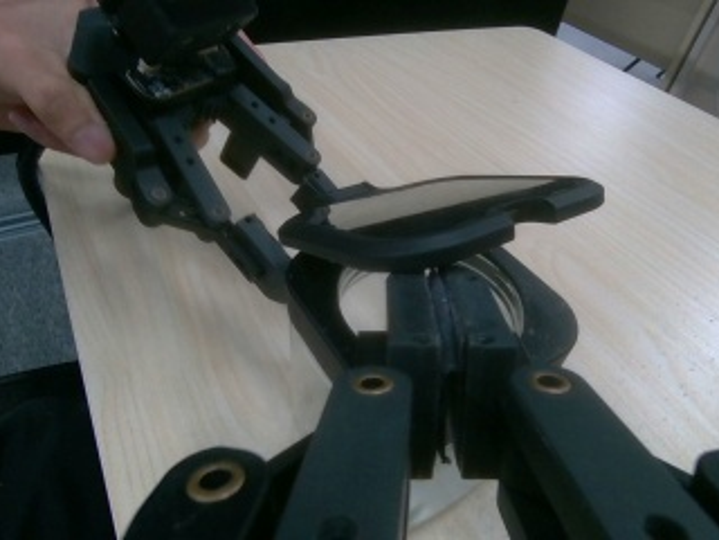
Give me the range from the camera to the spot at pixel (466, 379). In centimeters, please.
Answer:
The depth is 7.4 cm.
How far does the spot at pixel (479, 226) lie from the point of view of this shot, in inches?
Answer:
It's 3.9 in away.
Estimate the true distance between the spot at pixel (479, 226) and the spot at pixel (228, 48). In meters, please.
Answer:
0.175 m or so.
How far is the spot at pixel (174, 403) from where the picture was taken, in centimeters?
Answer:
I'd say 20.7 cm.
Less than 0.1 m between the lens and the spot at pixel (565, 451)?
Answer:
Yes
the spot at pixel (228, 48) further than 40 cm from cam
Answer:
No
